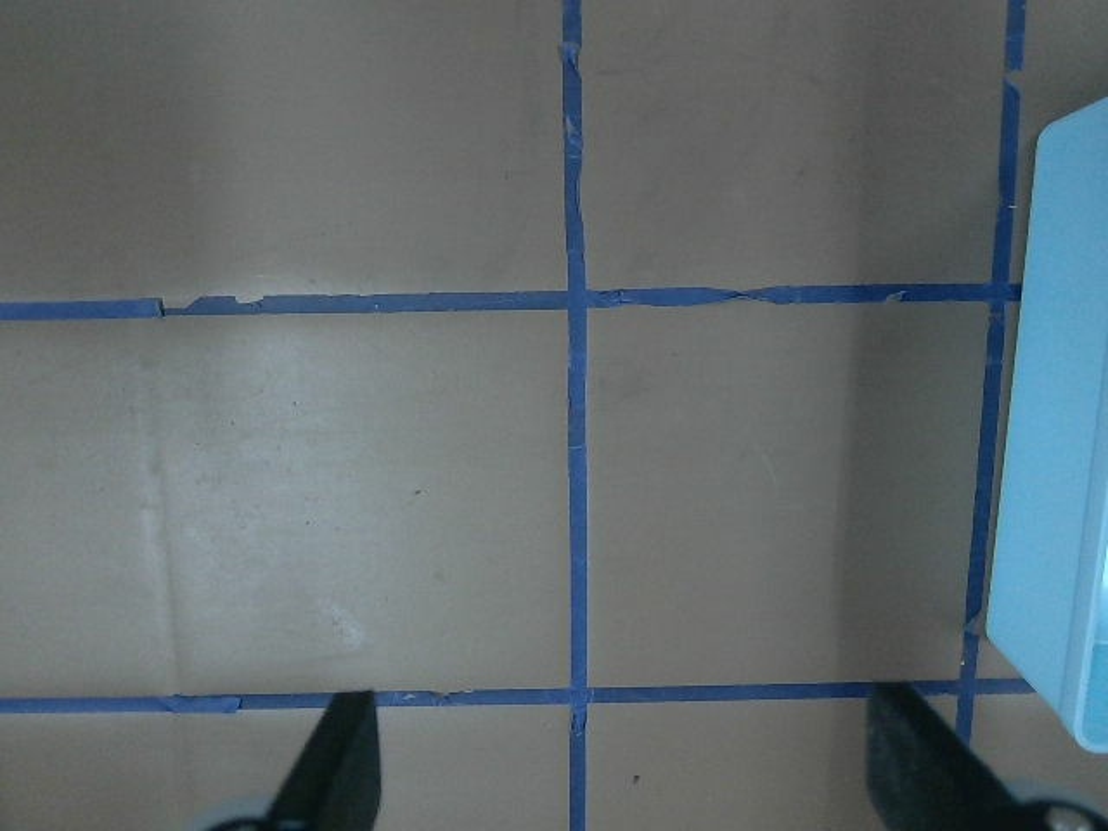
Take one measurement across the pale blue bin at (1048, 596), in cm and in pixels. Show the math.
True size ≈ 30.1 cm
Opposite edges: (1047, 130), (1047, 700)
Size in the image = 700 - 130 = 570 px
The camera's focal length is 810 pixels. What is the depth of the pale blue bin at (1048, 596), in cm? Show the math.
Distance = focal length * true size / size in the image = 810 * 30.1 / 570 = 42.8 cm
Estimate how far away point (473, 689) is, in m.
0.491
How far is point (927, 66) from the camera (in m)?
0.428
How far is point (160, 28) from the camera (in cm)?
42.1
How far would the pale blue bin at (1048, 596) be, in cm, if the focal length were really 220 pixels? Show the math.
Distance = focal length * true size / size in the image = 220 * 30.1 / 570 = 11.6 cm
